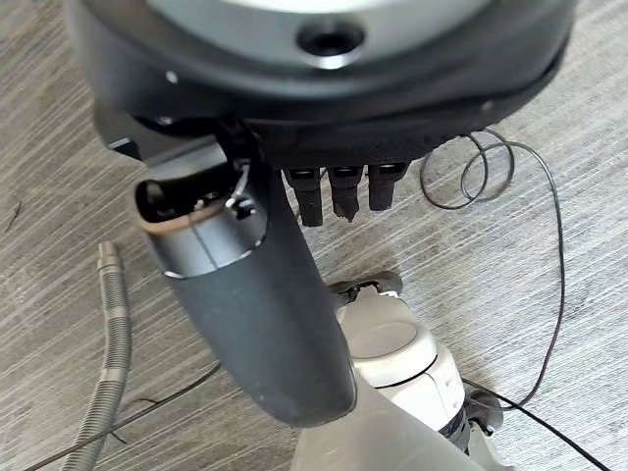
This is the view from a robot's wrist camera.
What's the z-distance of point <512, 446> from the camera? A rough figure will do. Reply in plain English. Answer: Point <512, 446> sits about 60 centimetres away.
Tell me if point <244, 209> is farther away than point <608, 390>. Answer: no
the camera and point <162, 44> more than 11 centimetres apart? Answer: no
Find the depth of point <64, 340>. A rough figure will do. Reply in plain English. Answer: 74 centimetres or so.
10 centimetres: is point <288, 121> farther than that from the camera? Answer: no
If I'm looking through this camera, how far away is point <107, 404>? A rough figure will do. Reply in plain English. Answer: Maybe 66 centimetres.
